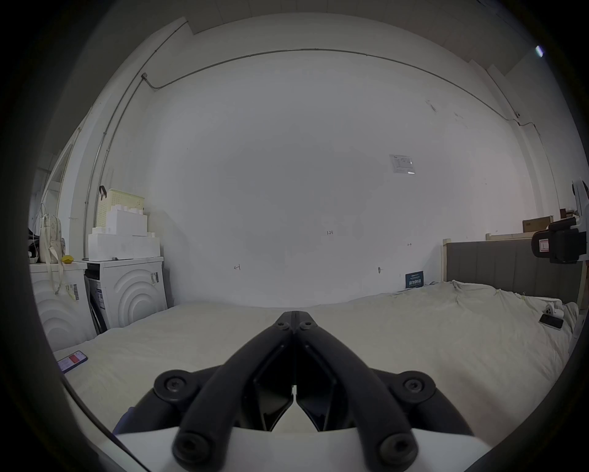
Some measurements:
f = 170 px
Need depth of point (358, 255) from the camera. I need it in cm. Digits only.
112.6
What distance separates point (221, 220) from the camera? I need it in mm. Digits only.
1177
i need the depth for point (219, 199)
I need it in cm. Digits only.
118.6
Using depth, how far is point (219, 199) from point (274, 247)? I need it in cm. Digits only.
54.3
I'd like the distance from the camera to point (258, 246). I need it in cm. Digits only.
115.5
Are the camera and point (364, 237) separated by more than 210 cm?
no
